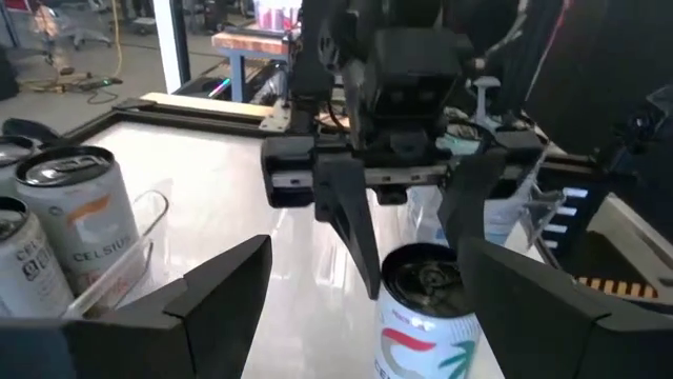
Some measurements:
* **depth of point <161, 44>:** 234 cm.
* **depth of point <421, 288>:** 18 cm.
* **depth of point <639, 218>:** 209 cm.
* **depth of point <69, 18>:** 394 cm.
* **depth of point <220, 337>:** 7 cm.
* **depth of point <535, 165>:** 23 cm.
